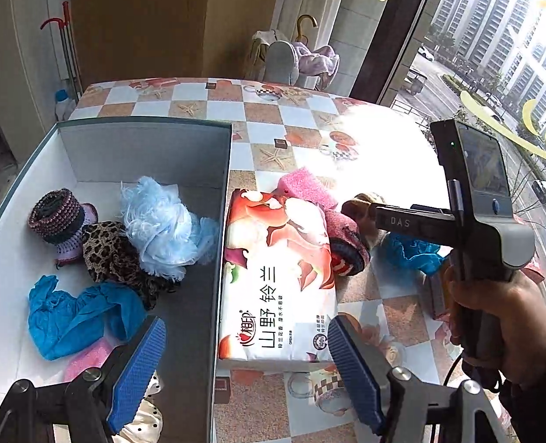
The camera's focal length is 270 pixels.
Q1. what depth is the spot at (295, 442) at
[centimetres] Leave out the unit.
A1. 17.8

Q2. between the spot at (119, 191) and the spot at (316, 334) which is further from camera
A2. spot at (119, 191)

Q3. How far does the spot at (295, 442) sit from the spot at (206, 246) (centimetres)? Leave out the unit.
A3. 19.1

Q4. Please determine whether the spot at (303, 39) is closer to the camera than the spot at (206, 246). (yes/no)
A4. no

